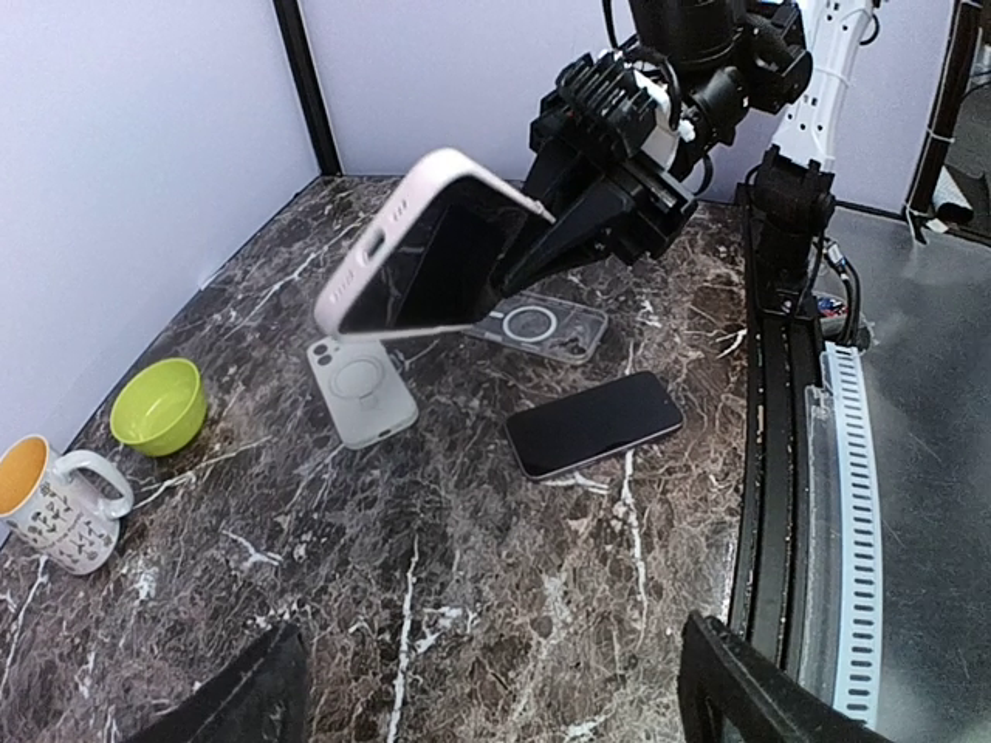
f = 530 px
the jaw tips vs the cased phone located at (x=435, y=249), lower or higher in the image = Lower
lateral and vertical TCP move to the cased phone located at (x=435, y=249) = Left by 19 mm, then up by 54 mm
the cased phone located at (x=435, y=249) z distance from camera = 176 mm
